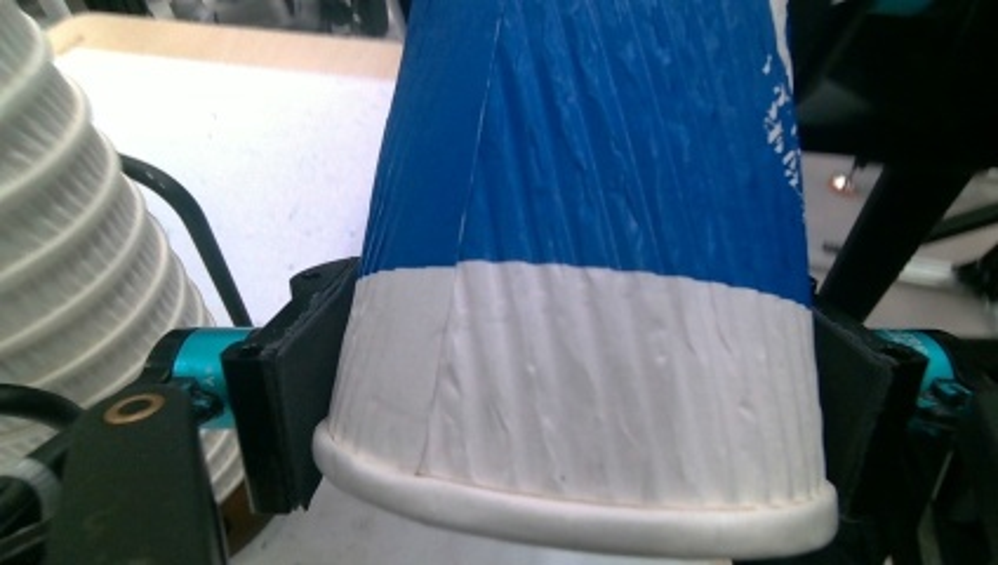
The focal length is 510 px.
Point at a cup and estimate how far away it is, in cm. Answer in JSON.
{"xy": [589, 236], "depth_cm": 6.1}
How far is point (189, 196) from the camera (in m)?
0.16
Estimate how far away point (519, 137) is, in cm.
6.3
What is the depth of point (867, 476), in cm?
7.6
